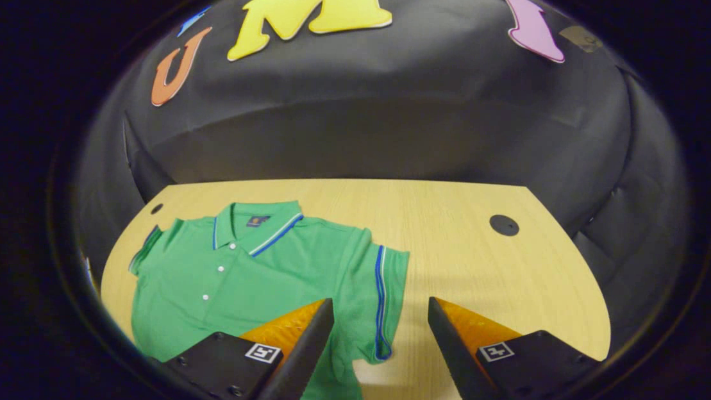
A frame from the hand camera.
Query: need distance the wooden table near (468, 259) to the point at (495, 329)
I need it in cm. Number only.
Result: 16
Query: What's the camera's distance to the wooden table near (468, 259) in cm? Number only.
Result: 21
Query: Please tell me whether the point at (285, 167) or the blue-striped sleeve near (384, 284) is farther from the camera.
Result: point at (285, 167)
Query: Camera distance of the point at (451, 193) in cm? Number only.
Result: 35
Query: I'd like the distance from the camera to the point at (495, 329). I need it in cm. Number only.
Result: 7
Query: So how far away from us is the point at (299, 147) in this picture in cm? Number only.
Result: 39
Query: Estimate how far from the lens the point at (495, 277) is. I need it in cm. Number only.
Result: 18
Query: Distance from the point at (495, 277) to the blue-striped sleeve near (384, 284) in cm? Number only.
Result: 13
